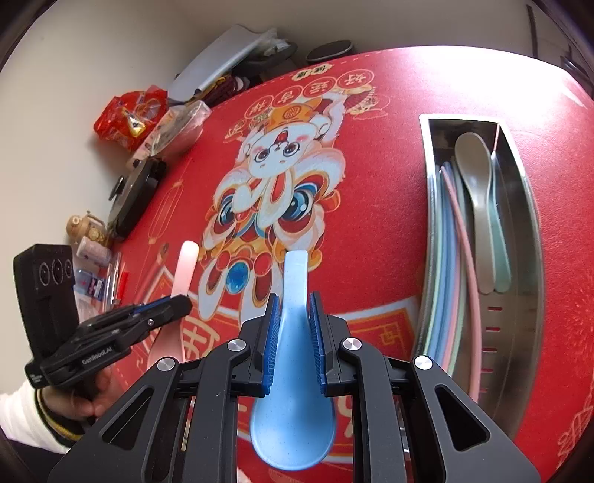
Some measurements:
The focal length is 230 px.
front-most of the blue spoon located at 293,356, the grey-green spoon located at 479,208 = blue spoon
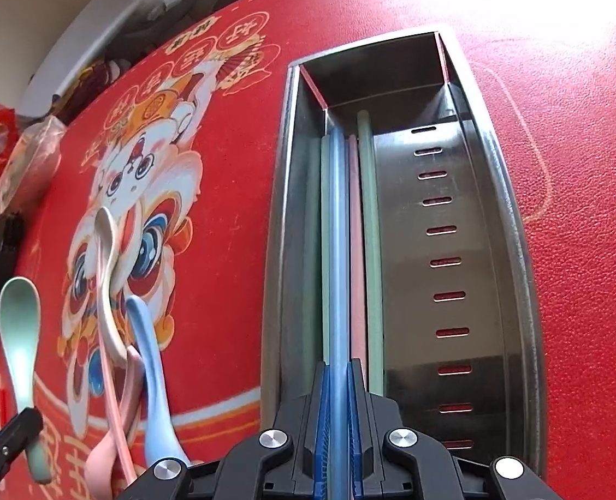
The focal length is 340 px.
front-most of the point at 59,318, the thin blue utensil located at 338,259 = thin blue utensil located at 338,259
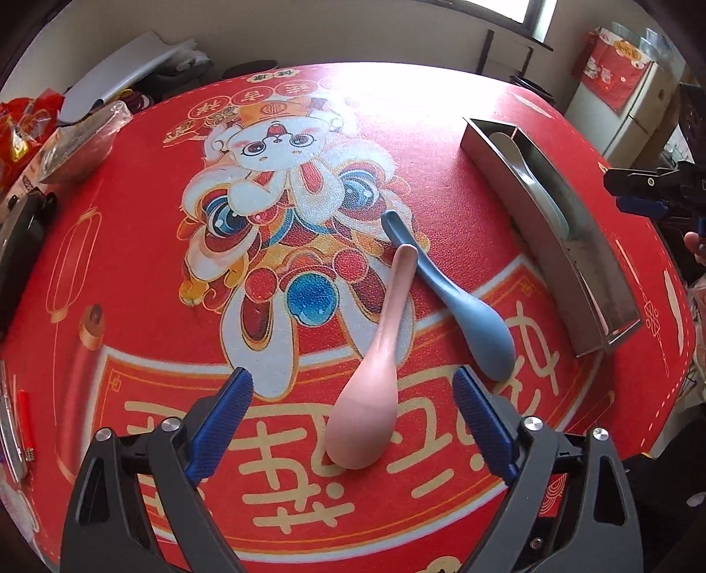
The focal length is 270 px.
front-most of the pink spoon located at 375,353, the point at 191,236 = pink spoon located at 375,353
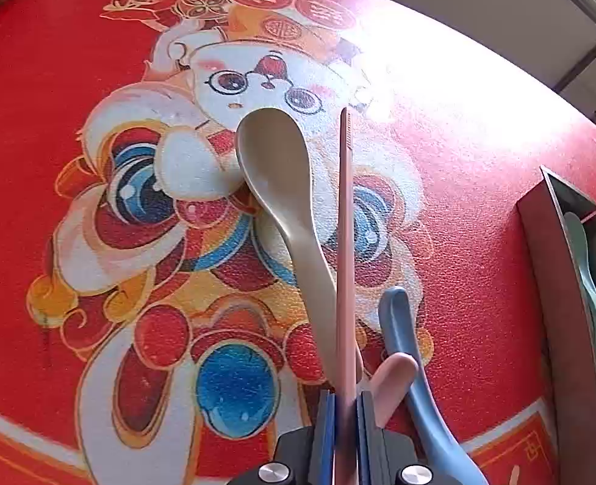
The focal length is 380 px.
front-most of the beige spoon located at 279,198, the blue spoon located at 419,387 = blue spoon
